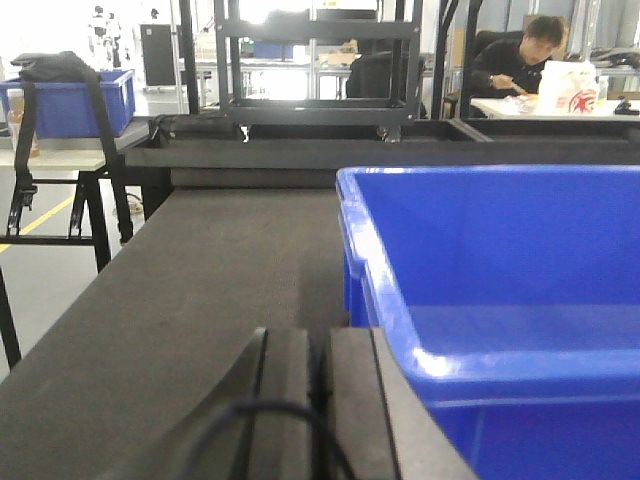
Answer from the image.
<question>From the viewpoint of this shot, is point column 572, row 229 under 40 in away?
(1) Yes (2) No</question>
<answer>1</answer>
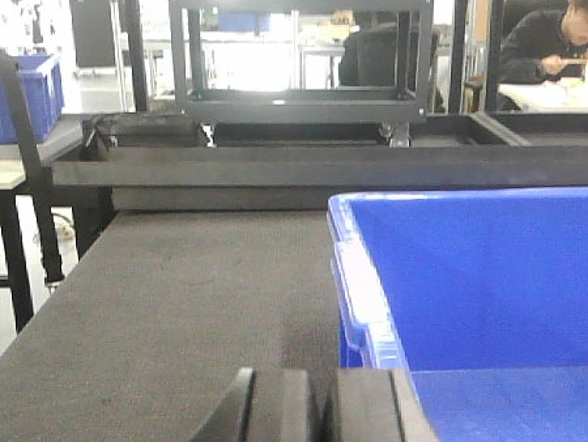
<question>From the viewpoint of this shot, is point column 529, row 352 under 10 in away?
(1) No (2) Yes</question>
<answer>1</answer>
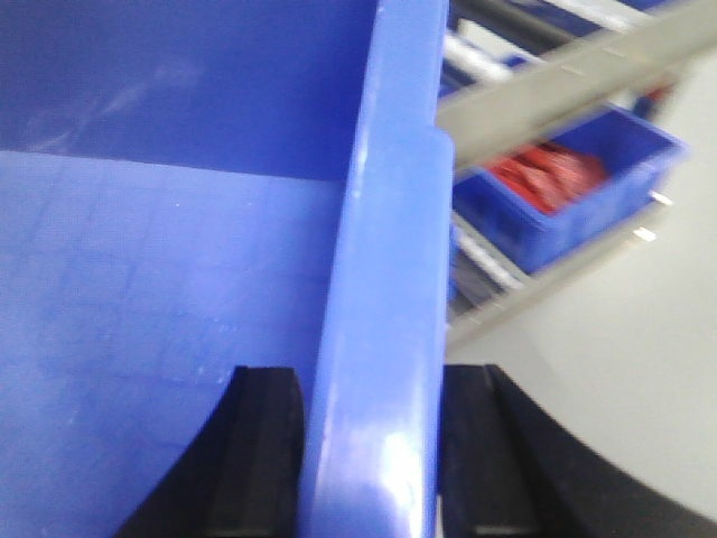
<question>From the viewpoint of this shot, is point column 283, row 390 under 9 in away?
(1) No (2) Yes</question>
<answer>2</answer>
